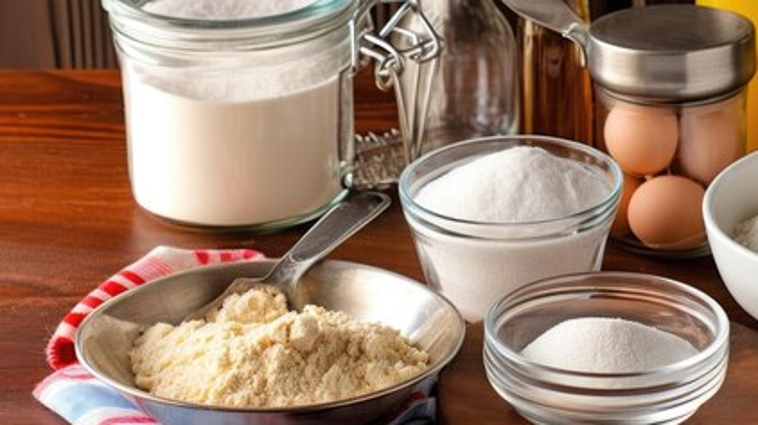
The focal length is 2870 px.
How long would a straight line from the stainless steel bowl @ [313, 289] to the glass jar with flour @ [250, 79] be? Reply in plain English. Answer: Measured in 3D, the distance from the stainless steel bowl @ [313, 289] to the glass jar with flour @ [250, 79] is 0.17 metres.
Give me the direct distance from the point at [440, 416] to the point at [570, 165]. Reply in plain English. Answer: The distance separating the point at [440, 416] and the point at [570, 165] is roughly 0.22 metres.
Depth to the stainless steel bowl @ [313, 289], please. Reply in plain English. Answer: In camera coordinates, the stainless steel bowl @ [313, 289] has a depth of 1.55 metres.
